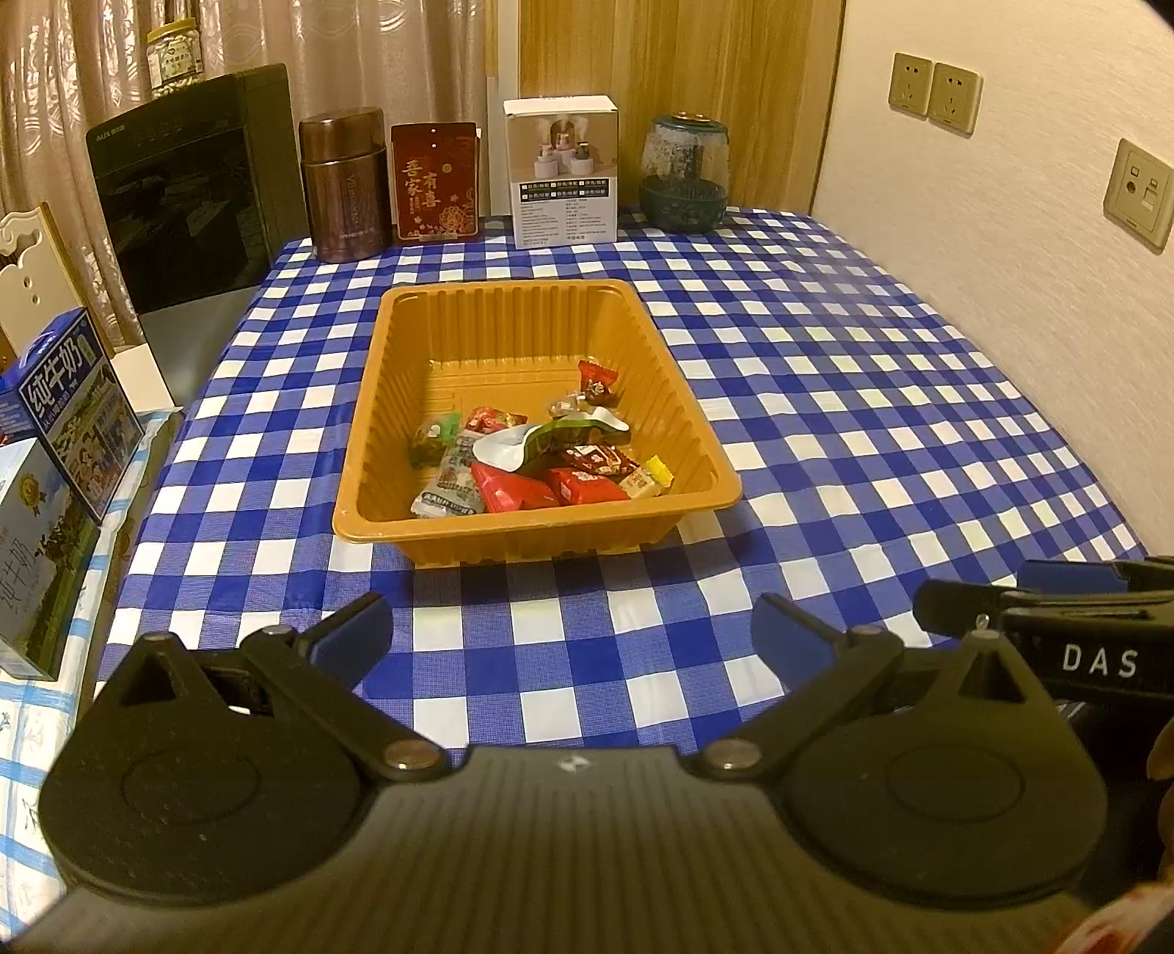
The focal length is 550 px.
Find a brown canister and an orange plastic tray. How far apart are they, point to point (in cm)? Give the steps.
Brown canister: pixel (344, 153), depth ≈ 54.1 cm
Orange plastic tray: pixel (507, 346), depth ≈ 46.8 cm
Difference across the image ≈ 34.7 cm
Depth difference = 54.1 − 46.8 = 7.3 cm
Total distance = √(difference across the image² + depth difference²) = √(34.7² + 7.3²) = 35.5 cm
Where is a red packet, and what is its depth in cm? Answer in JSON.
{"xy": [434, 157], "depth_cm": 57.7}
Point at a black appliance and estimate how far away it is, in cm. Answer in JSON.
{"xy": [197, 177], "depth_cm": 62.5}
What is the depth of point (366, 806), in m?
0.049
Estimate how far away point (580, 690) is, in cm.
26.3
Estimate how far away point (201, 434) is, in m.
0.386
